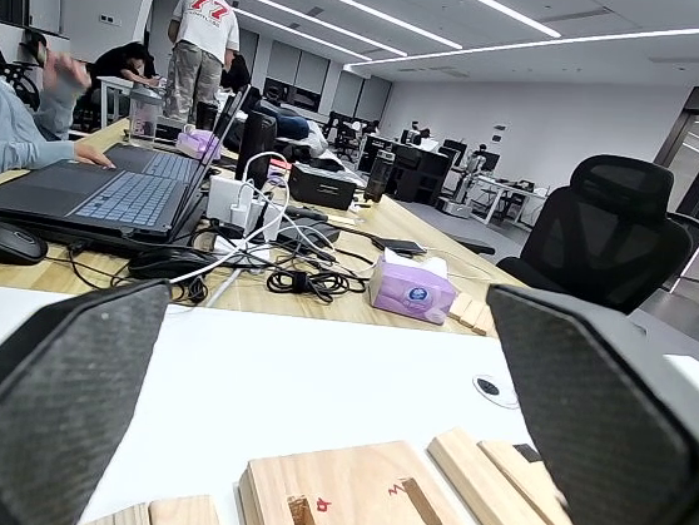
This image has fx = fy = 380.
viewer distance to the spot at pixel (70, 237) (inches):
20.0
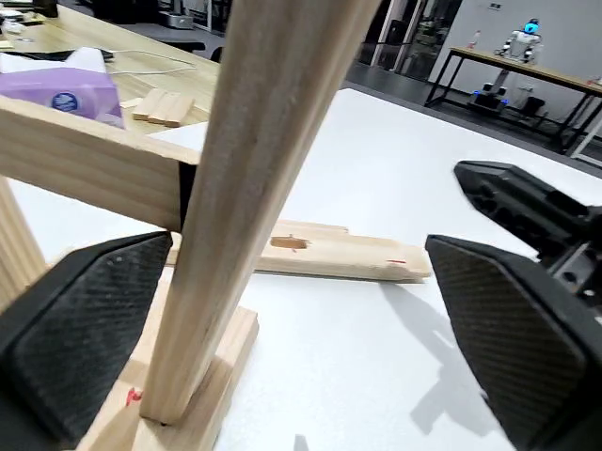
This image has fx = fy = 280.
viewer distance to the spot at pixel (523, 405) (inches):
2.2
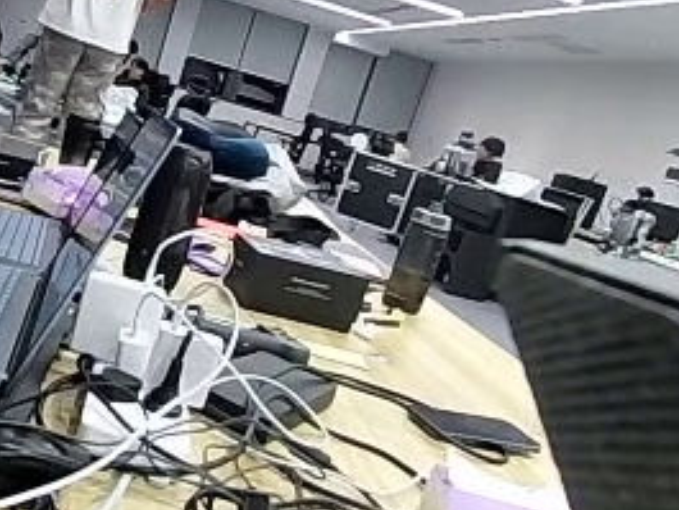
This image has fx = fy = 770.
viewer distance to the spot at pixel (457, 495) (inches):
24.3
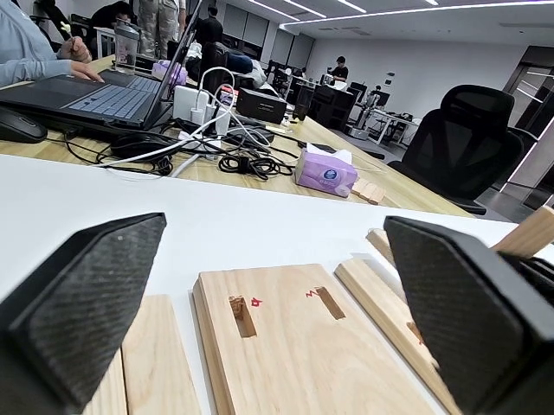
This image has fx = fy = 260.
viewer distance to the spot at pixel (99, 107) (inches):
20.8
